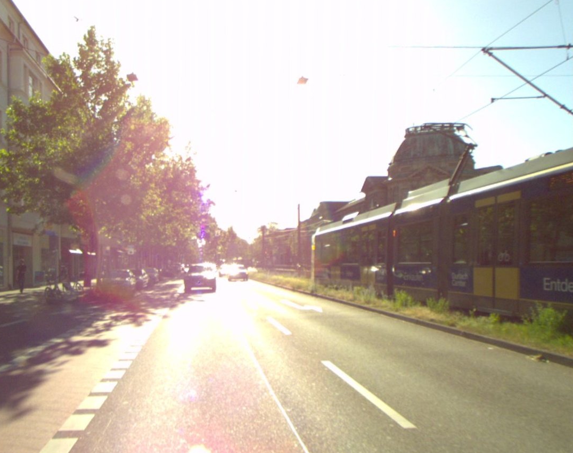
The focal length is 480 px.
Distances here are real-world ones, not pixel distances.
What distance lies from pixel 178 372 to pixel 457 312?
7.55 meters

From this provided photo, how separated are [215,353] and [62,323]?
21.5 feet

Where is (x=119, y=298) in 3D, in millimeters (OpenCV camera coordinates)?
(-7734, 3261, 20950)

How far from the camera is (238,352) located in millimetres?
8813

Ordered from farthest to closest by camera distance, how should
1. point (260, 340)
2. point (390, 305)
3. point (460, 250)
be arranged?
1. point (390, 305)
2. point (460, 250)
3. point (260, 340)

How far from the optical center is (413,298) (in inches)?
572

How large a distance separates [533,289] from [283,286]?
2028cm

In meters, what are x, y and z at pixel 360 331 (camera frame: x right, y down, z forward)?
(1.57, 2.43, 11.43)

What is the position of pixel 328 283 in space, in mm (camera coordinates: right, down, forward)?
(1736, 2749, 23509)

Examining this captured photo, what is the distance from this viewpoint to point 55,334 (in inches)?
433

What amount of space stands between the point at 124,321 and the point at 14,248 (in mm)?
17113

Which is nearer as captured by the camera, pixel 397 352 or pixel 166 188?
pixel 397 352

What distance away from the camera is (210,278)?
29086 millimetres

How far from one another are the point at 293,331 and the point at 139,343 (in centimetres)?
365

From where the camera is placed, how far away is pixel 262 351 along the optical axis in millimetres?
8909

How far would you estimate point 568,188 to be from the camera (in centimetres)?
905

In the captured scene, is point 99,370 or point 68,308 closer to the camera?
point 99,370

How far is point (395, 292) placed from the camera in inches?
585

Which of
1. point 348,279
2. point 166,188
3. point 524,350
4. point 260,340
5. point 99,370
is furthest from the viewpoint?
point 166,188

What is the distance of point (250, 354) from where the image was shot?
8.63 meters

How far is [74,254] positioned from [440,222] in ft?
114

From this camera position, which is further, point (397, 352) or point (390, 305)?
point (390, 305)

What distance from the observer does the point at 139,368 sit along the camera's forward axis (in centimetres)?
743
